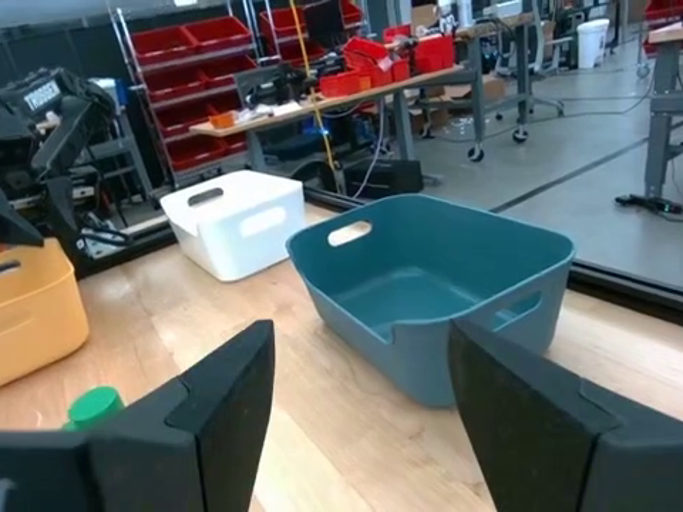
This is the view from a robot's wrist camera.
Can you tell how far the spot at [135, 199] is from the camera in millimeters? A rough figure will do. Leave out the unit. 3827
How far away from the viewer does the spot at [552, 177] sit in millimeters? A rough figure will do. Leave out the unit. 2993
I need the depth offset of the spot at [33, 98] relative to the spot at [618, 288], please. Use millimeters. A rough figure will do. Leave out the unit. 243
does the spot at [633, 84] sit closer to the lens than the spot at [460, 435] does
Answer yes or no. No.
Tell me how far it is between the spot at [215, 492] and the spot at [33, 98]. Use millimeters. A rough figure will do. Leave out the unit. 720
